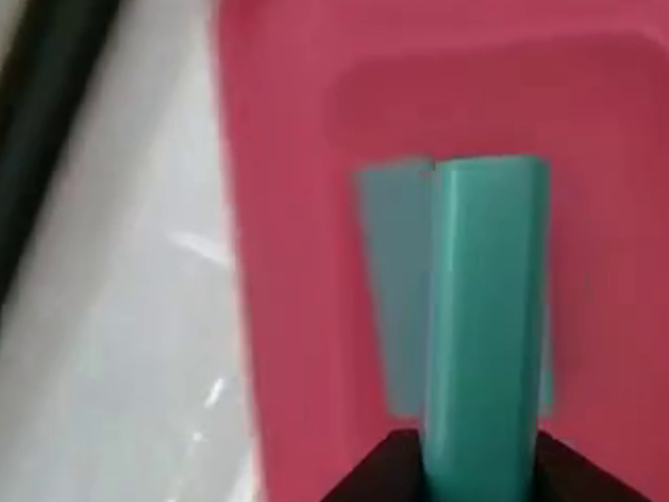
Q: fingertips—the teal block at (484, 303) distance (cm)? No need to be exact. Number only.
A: 4
